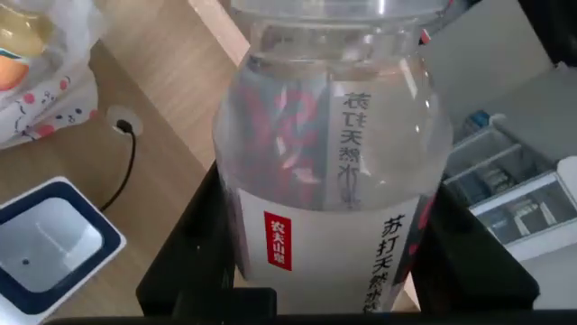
### I need the actual distance from the spot at pixel (74, 223) to the spot at pixel (79, 143), not the on-screen one.
157 millimetres

### Where along the depth axis is the spot at pixel (79, 143), counting from the camera?
379 millimetres

### Is the spot at pixel (105, 155) further away from the camera than the spot at pixel (29, 26)? (Y/N)
Y

### At what distance from the camera does the spot at pixel (33, 104) appear?
281 millimetres

### Camera-to-spot at pixel (74, 223) range?
267 millimetres

